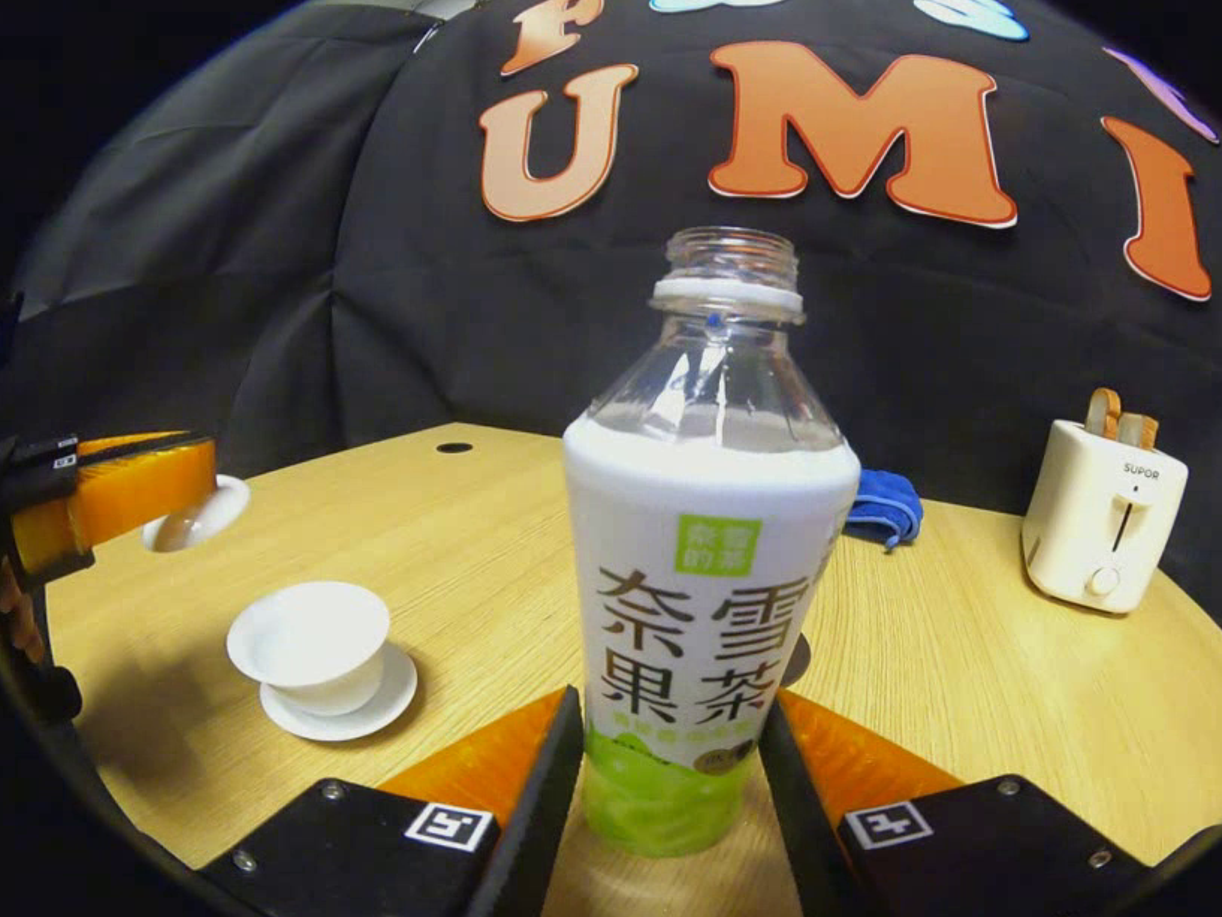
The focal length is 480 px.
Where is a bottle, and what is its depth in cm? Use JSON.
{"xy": [711, 465], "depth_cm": 6.9}
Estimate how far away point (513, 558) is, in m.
0.342
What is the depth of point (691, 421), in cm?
7.3
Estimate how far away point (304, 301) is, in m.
0.621
